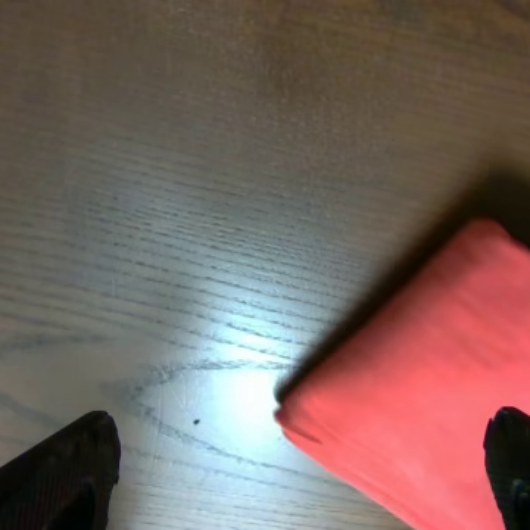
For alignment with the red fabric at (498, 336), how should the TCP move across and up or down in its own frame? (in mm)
Go 99 mm right and 66 mm down.
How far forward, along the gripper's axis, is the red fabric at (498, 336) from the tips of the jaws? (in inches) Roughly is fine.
The red fabric at (498, 336) is 5 in ahead.
